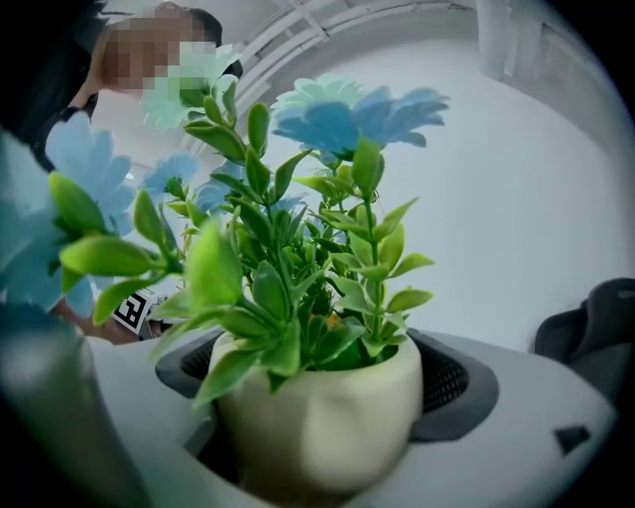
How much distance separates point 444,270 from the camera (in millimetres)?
325

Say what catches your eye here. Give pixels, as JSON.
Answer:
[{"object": "flower pot", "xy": [319, 422]}]

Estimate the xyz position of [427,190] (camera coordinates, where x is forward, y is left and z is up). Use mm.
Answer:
(366, -320, 182)

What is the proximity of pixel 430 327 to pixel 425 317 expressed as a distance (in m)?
0.032

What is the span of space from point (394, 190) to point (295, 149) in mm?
603

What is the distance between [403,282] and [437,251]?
0.126m

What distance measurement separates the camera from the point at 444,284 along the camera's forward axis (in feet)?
1.053

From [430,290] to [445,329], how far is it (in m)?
0.118

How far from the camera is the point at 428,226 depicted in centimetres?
36.2

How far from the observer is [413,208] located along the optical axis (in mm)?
389

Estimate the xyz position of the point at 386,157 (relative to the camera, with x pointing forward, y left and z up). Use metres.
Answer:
(0.446, -0.238, 0.334)

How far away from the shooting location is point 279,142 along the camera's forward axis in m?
0.825

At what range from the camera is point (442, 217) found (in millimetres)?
340

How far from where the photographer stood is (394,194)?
1.395ft

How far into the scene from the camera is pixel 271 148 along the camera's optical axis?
86.9 cm
